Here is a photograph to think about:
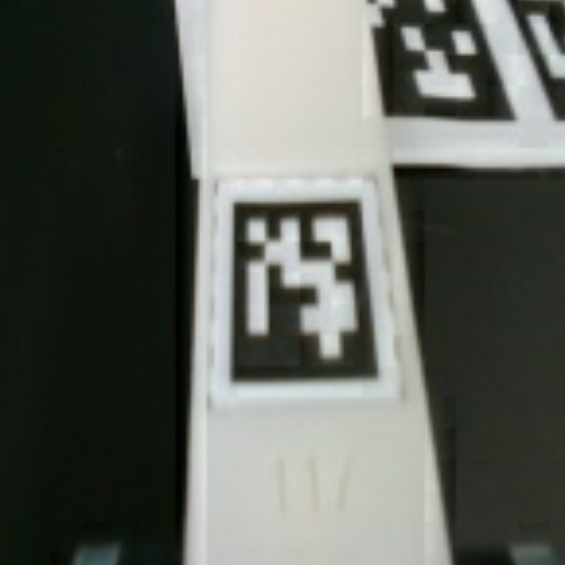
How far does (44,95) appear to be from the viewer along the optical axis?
0.152 m

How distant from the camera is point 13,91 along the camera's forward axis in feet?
0.496

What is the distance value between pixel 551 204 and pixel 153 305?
0.112m

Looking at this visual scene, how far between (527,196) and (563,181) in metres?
0.014

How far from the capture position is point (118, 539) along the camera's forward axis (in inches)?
4.48

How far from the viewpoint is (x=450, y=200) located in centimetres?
16.6

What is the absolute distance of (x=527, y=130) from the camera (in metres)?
0.185

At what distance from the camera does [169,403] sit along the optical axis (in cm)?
12.6

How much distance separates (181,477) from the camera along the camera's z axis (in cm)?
12.1

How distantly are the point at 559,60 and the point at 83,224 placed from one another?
153 mm

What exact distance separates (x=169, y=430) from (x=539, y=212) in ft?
0.358

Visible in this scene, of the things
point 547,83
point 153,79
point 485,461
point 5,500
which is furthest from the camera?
point 547,83

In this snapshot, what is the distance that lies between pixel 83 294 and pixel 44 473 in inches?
0.99

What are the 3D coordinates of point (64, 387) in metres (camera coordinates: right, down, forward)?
(-0.044, 0.012, 0.123)

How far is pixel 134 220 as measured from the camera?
14.3 cm

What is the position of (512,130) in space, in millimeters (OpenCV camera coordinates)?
(68, -25, 183)

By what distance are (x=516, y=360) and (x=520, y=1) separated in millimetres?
94

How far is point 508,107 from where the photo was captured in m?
0.187

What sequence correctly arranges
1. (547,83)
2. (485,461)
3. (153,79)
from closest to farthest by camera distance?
(485,461) < (153,79) < (547,83)

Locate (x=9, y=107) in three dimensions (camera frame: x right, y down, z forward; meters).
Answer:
(-0.066, -0.024, 0.149)

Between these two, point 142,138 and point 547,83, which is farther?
point 547,83

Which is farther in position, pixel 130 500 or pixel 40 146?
pixel 40 146

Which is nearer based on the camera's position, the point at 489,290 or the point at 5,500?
the point at 5,500
